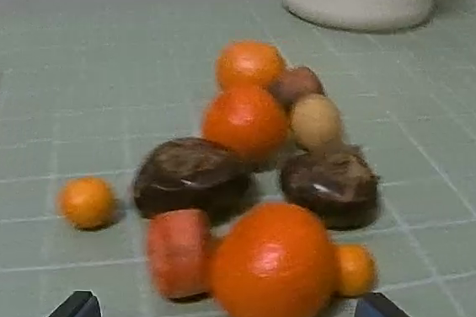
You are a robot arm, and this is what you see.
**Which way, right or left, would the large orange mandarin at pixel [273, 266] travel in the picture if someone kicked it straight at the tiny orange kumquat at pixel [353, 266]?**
right

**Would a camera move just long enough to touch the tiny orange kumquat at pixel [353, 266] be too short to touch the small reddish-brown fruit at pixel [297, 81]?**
yes

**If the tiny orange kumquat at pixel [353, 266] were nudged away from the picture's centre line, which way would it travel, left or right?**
right

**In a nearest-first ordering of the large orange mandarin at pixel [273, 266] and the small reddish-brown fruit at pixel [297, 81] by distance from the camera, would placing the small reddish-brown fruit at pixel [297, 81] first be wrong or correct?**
wrong

